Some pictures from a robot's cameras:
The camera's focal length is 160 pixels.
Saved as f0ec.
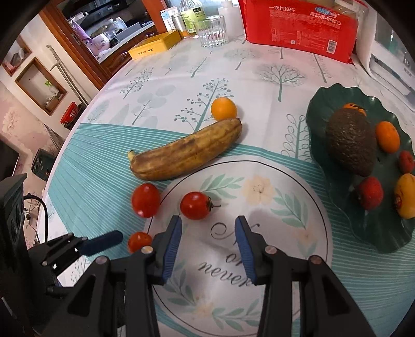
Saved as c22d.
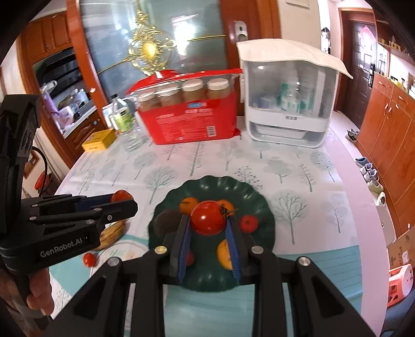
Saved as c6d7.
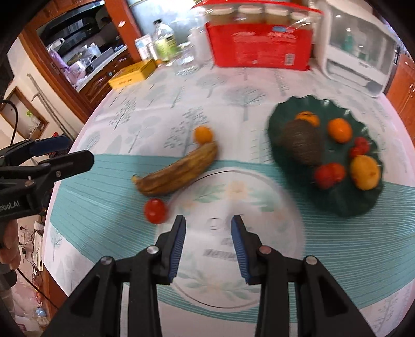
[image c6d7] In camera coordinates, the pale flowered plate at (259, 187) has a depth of 0.214 m.
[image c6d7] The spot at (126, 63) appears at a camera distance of 1.223 m.
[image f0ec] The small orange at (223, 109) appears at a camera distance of 0.172 m.
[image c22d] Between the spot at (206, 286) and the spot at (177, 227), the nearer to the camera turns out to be the spot at (206, 286).
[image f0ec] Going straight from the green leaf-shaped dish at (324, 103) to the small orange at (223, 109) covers 0.136 m.
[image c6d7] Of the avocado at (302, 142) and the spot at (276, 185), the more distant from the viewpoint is the spot at (276, 185).
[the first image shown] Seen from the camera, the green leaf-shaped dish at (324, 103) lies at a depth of 0.148 m.
